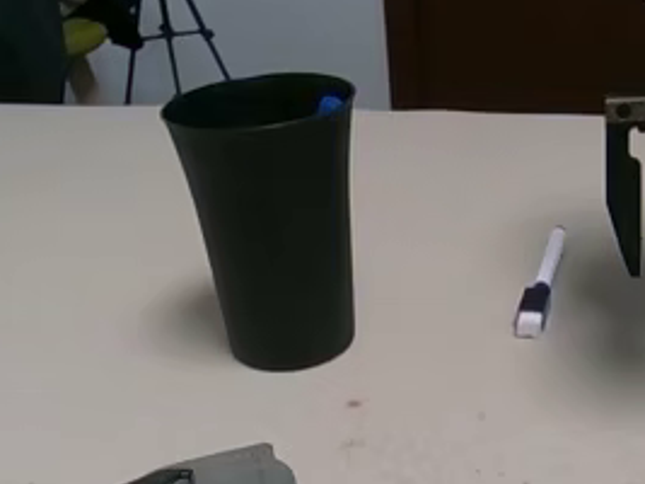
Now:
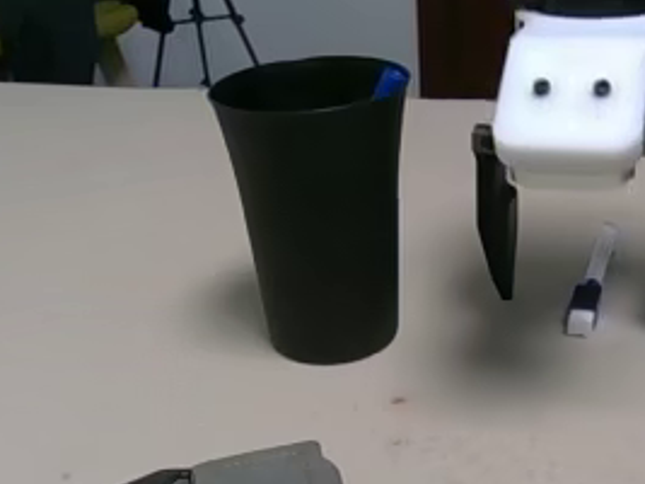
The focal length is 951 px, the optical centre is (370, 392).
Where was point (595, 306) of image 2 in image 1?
[543, 307]
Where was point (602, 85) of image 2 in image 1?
moved
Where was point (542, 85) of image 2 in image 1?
moved
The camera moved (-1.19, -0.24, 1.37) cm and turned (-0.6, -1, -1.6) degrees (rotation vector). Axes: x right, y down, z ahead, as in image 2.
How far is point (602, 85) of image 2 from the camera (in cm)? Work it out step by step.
Same point in image 1: it moved, so can't triangulate
Depth by eye ≈ 30.9 cm
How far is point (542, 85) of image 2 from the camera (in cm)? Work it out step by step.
Same point in image 1: it moved, so can't triangulate
Depth by eye ≈ 31.4 cm
